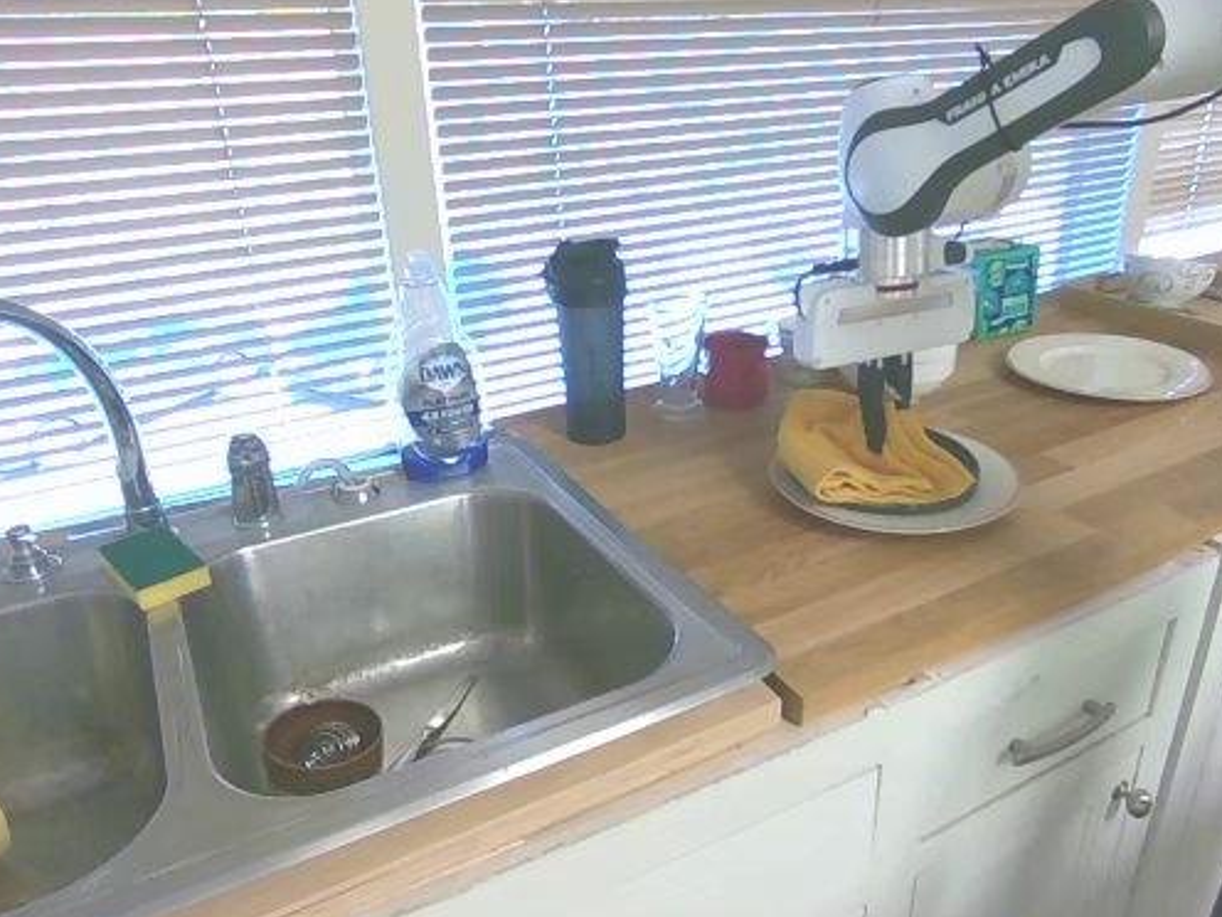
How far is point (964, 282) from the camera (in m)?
0.958
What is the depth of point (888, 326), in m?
0.938
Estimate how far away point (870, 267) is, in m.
0.904
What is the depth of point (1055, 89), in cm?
67.2
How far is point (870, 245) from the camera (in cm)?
89.7
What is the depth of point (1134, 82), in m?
0.652
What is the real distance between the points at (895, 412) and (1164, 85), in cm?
39.3
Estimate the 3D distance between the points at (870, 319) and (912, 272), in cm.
5.7
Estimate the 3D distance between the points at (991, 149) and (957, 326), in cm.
28.4
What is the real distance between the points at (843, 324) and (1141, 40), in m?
0.345
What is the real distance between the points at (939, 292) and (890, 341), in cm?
7.4
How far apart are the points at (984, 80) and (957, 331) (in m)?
0.316
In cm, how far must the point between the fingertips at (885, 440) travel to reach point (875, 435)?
1.4
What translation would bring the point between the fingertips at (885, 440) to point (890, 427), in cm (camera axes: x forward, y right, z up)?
-0.7, 0.3, 1.2
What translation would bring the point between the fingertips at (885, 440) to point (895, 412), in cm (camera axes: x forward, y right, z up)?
-1.8, 0.6, 2.7
